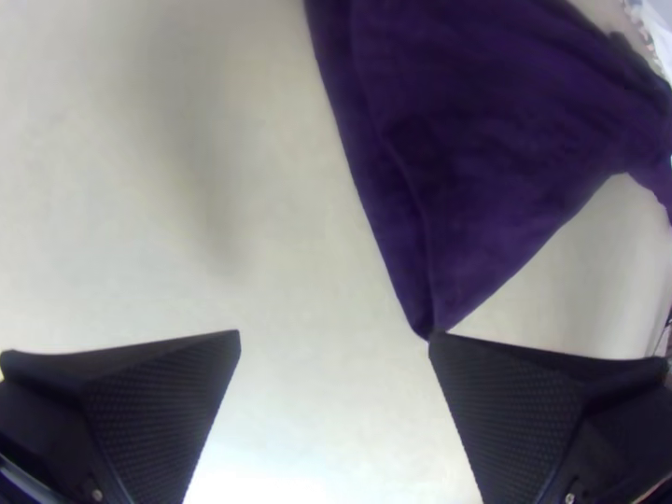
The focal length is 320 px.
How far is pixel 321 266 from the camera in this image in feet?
0.463

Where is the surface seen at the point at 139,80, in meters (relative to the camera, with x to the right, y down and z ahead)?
(-0.086, -0.076, 0.108)

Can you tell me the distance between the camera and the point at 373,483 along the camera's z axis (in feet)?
0.536

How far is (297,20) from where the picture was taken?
0.126 metres

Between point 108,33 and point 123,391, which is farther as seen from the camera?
point 108,33

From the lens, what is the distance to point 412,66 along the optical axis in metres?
0.129

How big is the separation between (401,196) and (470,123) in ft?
0.175

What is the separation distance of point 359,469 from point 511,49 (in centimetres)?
26.3

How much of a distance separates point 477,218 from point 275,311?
10.7cm

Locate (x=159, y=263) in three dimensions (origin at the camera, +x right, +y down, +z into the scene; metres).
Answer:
(-0.074, 0.005, 0.120)

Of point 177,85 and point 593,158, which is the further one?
point 593,158

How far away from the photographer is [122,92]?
10.6 centimetres

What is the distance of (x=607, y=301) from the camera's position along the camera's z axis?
9.09 inches

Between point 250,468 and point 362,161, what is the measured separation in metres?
0.165

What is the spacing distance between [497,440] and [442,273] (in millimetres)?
98

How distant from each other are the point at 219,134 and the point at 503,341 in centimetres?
19.8

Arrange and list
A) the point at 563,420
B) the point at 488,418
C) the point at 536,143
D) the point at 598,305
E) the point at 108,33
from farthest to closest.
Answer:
the point at 598,305
the point at 536,143
the point at 108,33
the point at 488,418
the point at 563,420

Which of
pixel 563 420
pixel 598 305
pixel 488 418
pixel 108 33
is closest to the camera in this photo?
pixel 563 420

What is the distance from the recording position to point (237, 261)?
0.130 metres

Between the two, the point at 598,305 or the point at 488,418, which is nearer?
the point at 488,418

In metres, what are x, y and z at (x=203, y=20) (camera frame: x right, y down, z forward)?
(-0.062, -0.109, 0.112)

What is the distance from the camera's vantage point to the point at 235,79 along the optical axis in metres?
0.122

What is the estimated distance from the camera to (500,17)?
13.3cm
